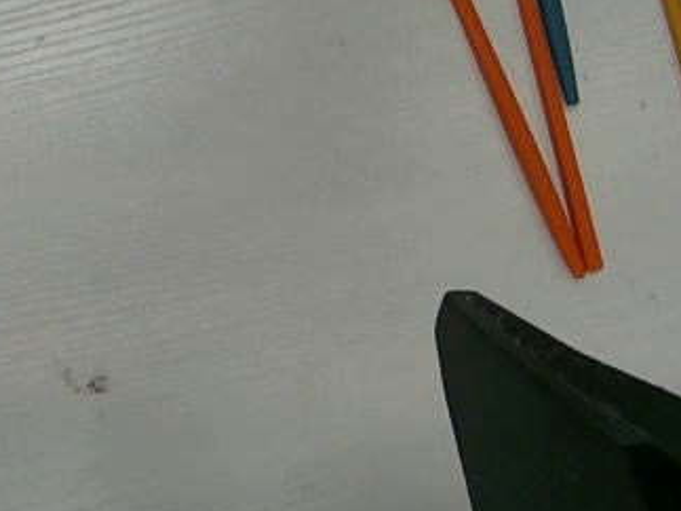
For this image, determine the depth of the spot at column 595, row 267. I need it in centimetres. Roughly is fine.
Its depth is about 32cm.
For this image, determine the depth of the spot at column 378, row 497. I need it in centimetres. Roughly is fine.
Its depth is about 31cm.
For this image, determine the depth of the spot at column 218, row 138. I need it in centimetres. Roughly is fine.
Its depth is about 30cm.
